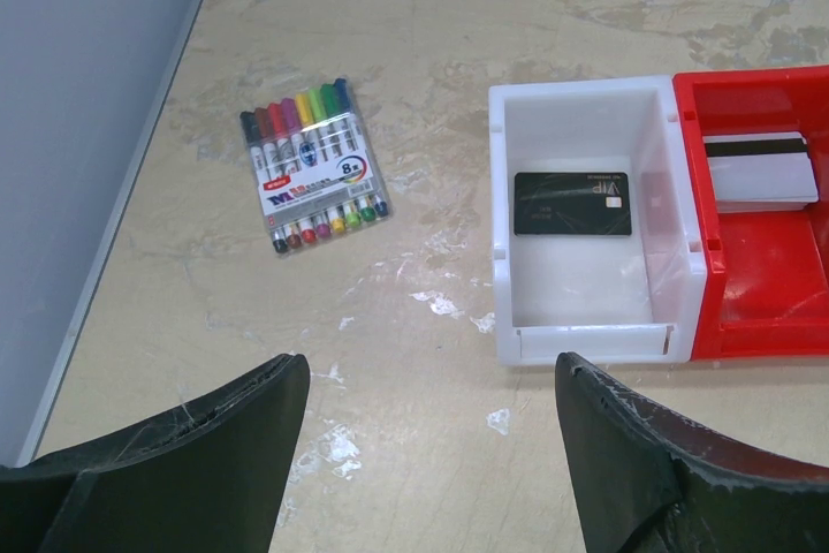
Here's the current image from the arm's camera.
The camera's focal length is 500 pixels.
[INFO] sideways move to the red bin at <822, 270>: 265 millimeters right.
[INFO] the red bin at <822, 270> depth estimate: 343 millimeters.
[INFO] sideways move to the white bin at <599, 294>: 112 millimeters right.
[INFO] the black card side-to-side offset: 94 millimeters right.
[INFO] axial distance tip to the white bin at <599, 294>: 152 millimeters.
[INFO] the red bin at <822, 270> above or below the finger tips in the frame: Above.
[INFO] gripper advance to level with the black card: 218 millimeters.
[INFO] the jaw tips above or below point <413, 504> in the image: Above.
